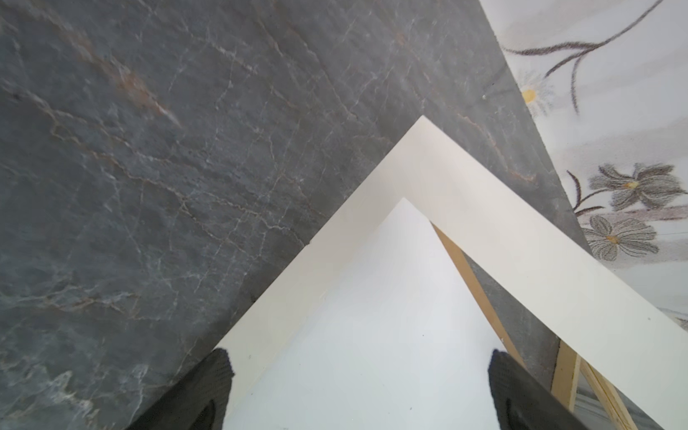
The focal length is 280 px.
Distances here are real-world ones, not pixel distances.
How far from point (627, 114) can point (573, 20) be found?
0.460 ft

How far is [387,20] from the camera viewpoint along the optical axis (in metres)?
0.241

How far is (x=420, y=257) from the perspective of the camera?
0.231 meters

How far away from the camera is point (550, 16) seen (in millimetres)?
329

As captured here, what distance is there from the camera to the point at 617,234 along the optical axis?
44.8 cm

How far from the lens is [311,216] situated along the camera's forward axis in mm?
184

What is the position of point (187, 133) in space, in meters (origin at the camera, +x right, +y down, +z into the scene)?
(-0.082, -0.041, 0.152)

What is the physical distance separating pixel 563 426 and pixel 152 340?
6.16 inches

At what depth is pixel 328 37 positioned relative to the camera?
20.6 cm

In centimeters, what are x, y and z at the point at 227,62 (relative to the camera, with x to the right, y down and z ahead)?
(-6.8, -8.4, 16.6)

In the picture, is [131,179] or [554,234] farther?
[554,234]

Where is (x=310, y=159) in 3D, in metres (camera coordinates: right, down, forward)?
(-0.022, -0.035, 0.188)

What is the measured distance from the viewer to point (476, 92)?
308mm

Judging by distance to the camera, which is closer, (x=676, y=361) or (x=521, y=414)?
(x=521, y=414)

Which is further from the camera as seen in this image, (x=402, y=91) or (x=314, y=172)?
(x=402, y=91)

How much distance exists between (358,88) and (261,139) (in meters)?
0.090

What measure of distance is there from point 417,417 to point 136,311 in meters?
0.196

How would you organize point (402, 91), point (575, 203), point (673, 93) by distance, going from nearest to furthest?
1. point (402, 91)
2. point (673, 93)
3. point (575, 203)

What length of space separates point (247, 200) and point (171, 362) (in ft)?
0.265

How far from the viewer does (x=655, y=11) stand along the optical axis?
274mm

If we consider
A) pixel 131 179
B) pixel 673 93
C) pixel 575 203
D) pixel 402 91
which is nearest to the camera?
pixel 131 179

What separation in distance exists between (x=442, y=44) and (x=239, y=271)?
284mm

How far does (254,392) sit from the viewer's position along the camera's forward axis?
0.510 feet
